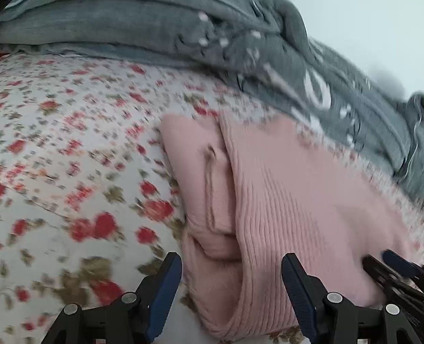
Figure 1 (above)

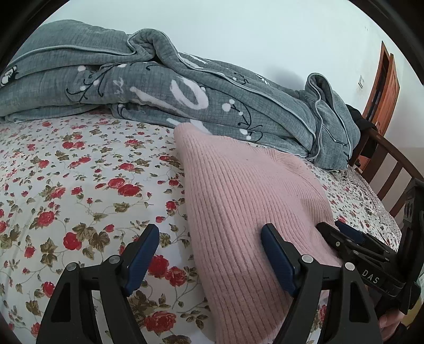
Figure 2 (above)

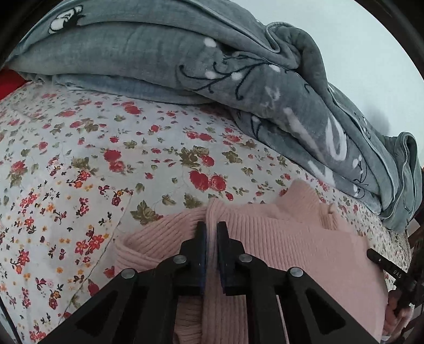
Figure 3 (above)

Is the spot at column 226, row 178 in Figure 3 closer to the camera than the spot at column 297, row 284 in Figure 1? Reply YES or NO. NO
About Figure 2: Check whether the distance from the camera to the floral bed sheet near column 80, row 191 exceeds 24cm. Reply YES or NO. NO
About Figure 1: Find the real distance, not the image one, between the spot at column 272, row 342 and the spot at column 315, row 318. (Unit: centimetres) 7.0
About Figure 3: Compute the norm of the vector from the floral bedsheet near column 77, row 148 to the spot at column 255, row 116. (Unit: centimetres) 25.4
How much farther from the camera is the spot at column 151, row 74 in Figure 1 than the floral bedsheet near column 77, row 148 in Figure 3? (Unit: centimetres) 19.9
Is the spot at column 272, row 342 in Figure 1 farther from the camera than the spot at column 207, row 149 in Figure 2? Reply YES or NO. NO
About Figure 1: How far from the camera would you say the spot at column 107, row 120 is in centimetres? 19.2
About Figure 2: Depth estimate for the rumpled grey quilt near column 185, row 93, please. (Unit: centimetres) 30.2
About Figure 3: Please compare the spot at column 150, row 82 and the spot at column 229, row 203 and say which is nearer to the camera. spot at column 229, row 203
